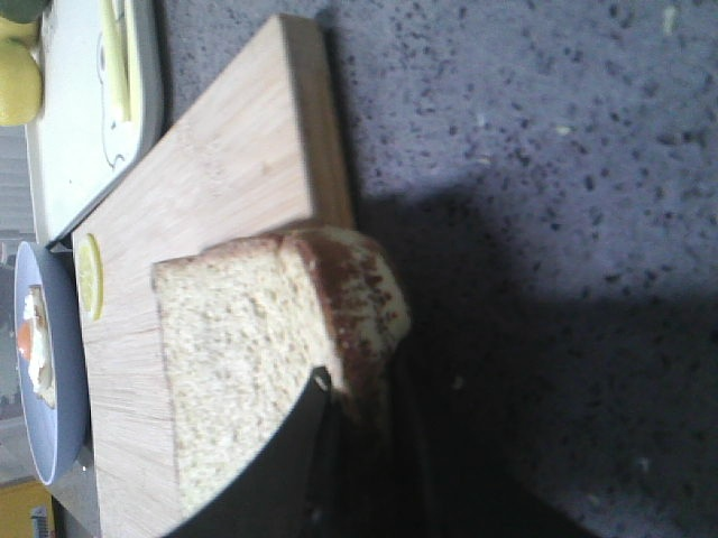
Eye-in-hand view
Ranking the spot at pixel (410,176) and the spot at pixel (102,423) by distance from the camera, which comes out farther? Answer in a sentence.
The spot at pixel (102,423) is farther.

Which is closer to where the photo was taken from, the spot at pixel (254,241) or the spot at pixel (223,148)? Answer in a sentence.
The spot at pixel (254,241) sits closer.

Tell me the distance from the viewpoint to the spot at pixel (514,212). I need it in centimeters. Answer in a sentence.
The spot at pixel (514,212) sits about 12.5 centimetres away.

Checking: how far is the spot at pixel (627,225) from my camera right now, in centimeters? Tell me briefly.
Looks like 10.6 centimetres.

How far off is the spot at pixel (183,427) from whoever took this picture, in centimeters? Tell me briefly.
20.4 centimetres or so.

What is the Euclidean distance between the spot at pixel (183,427) and the spot at pixel (514,212), in centimeters? Tell me briefly.
Roughly 14.7 centimetres.

